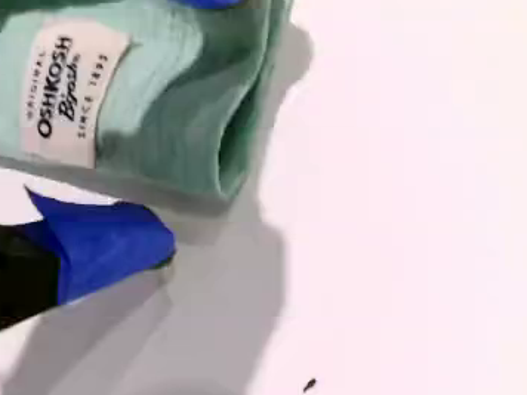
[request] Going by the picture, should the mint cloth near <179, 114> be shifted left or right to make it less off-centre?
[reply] right
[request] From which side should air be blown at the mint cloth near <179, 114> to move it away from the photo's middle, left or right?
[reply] right
